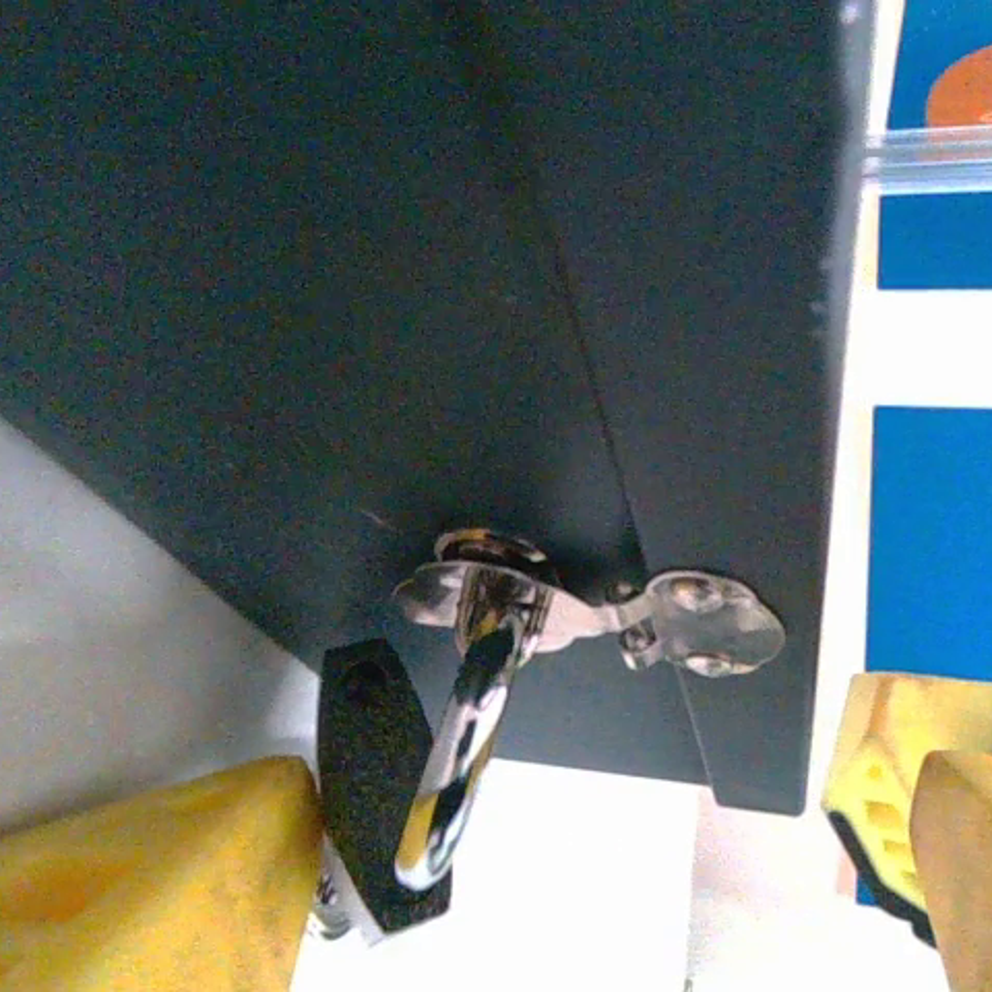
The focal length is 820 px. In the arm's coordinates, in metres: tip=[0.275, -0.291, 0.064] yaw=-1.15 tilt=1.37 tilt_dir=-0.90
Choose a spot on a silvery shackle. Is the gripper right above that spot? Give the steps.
Silvery shackle: at (463, 724)
Going straight down, the gripper lands at: (408, 774)
Offset right in the picture: about -0.006 m, ignoring height (the point only appears right of the landing spot because of the viewpoint)
Offset up in the picture: about 0.010 m
Picture right, in the arm's axes = (cos(yaw), sin(yaw)) = (cos(-1.15), sin(-1.15)) = (0.408, -0.913)
Picture up, in the arm's axes = (-sin(yaw), cos(yaw)) = (0.913, 0.408)
Move = offset right * picture right + offset up * picture up = -0.006 * (0.408, -0.913) + 0.010 * (0.913, 0.408) = (0.007, 0.010) m
Target = tip + move = (0.275, -0.291) + (0.007, 0.010) = (0.282, -0.281) m
Distance to move = sqrt(0.007^2 + 0.010^2) = 0.012 m
Lined up (within 0.02 m)? 0.012 < 0.02, so yes
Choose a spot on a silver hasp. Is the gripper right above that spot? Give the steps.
Silver hasp: at (649, 616)
Going straight down, the gripper lands at: (408, 774)
Offset right in the picture: about 0.009 m
Offset up in the picture: about 0.019 m
Picture right, in the arm's axes = (cos(yaw), sin(yaw)) = (cos(-1.15), sin(-1.15)) = (0.408, -0.913)
Picture up, in the arm's axes = (-sin(yaw), cos(yaw)) = (0.913, 0.408)
Move = offset right * picture right + offset up * picture up = 0.009 * (0.408, -0.913) + 0.019 * (0.913, 0.408) = (0.021, 0.000) m
Target = tip + move = (0.275, -0.291) + (0.021, 0.000) = (0.296, -0.291) m
Distance to move = sqrt(0.021^2 + 0.000^2) = 0.021 m
Lined up (within 0.02 m)? 0.021 >= 0.02, so no
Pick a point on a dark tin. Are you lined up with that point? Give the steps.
Dark tin: at (350, 290)
Going straight down, the gripper lands at: (408, 774)
Offset right in the picture: about -0.024 m
Offset up in the picture: about 0.056 m
Picture right, in the arm's axes = (cos(yaw), sin(yaw)) = (cos(-1.15), sin(-1.15)) = (0.408, -0.913)
Picture up, in the arm's axes = (-sin(yaw), cos(yaw)) = (0.913, 0.408)
Move = offset right * picture right + offset up * picture up = -0.024 * (0.408, -0.913) + 0.056 * (0.913, 0.408) = (0.041, 0.045) m
Target = tip + move = (0.275, -0.291) + (0.041, 0.045) = (0.316, -0.246) m
Distance to move = sqrt(0.041^2 + 0.045^2) = 0.061 m
Lined up (within 0.02 m)? 0.061 >= 0.02, so no
